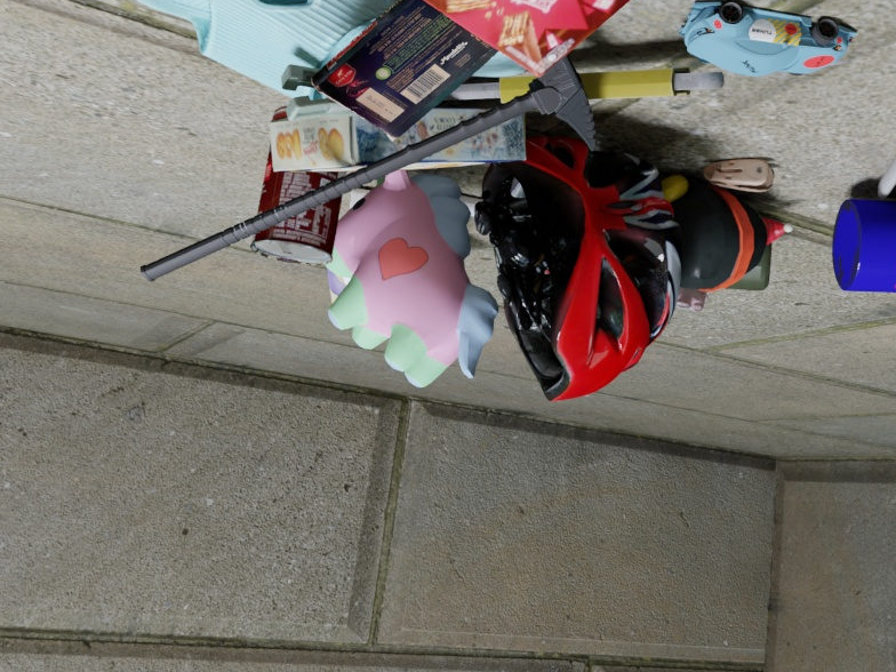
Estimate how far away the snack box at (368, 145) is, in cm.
79.3
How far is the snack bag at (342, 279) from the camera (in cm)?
123.8
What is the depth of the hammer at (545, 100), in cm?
70.1
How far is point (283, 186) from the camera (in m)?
0.864
